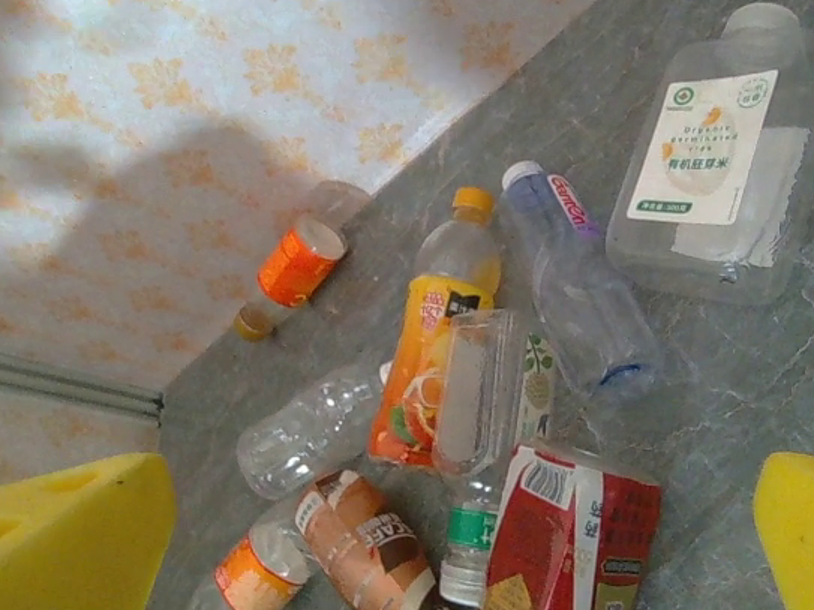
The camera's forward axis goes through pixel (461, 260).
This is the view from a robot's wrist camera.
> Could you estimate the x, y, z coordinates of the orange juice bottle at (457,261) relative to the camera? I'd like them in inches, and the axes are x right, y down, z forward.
(-0.1, 0.0, 16.1)
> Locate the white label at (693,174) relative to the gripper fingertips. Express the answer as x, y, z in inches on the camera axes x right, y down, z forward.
(4.7, -3.1, 8.3)
